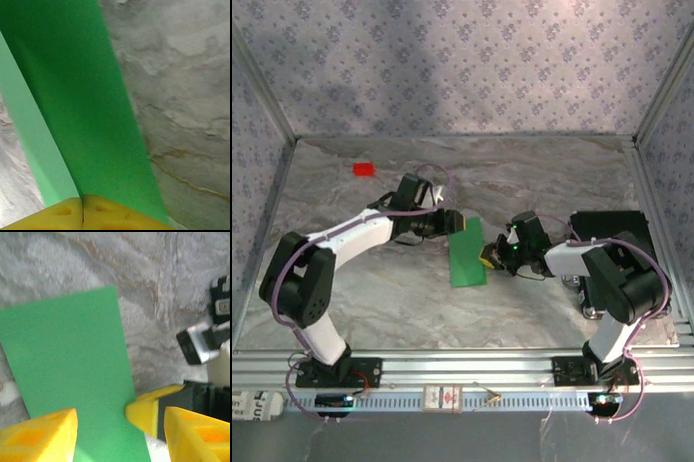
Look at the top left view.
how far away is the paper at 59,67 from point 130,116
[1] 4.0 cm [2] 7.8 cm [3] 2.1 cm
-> 1
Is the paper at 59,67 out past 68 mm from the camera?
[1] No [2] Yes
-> 2
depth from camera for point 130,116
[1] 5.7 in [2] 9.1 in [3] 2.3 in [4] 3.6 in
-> 4
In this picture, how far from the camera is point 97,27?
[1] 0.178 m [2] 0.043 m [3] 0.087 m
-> 3
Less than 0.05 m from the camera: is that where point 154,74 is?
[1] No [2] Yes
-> 1
